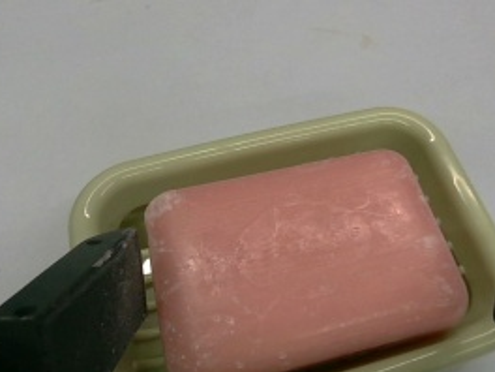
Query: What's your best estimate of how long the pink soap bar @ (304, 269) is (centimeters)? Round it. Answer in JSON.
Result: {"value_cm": 7}
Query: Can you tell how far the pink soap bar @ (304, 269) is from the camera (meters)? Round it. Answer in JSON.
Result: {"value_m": 0.10}
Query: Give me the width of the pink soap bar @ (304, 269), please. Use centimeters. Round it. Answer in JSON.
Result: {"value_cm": 5}
